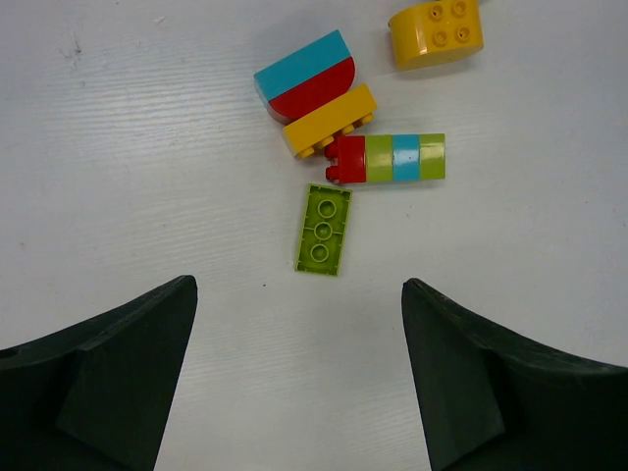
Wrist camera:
Starting a slow downward pan at the top of the picture, which would a viewer see before the other: the yellow curved brick at pixel (x=436, y=31) or the lime-green brick at pixel (x=324, y=228)? Answer: the yellow curved brick
If a text caption were centered exactly between the lime-green brick at pixel (x=324, y=228) and the yellow curved brick at pixel (x=436, y=31), on which side of the caption would the lime-green brick at pixel (x=324, y=228) be: left or right? Answer: left
If the gripper moves left in the camera's view, relative to the yellow curved brick at pixel (x=436, y=31) is it heading toward it or away from it? Answer: away from it
